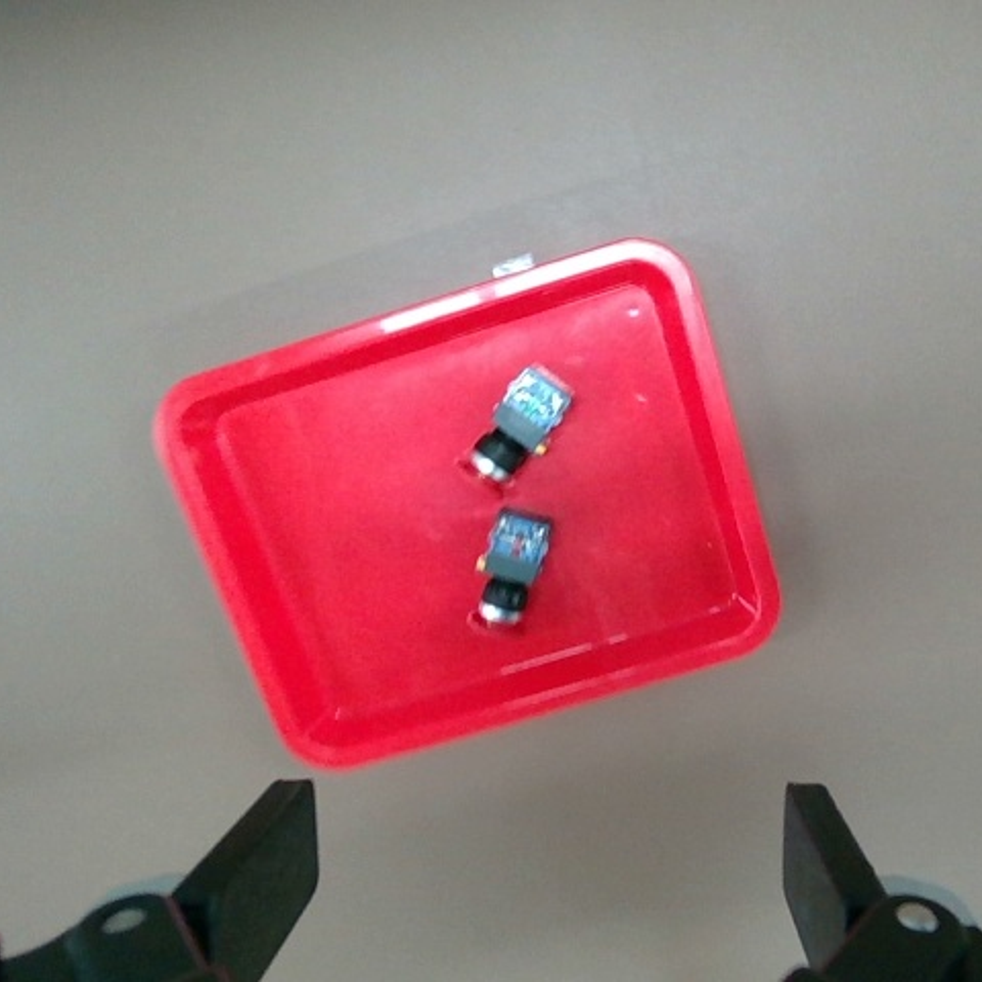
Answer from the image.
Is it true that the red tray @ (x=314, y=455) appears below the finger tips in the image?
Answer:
No.
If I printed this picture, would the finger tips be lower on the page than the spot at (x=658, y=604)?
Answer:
Yes.
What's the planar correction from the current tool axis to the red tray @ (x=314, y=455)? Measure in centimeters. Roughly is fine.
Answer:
Left: 17 centimeters / up: 6 centimeters.
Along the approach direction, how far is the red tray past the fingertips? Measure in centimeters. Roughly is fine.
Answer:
About 34 centimeters.
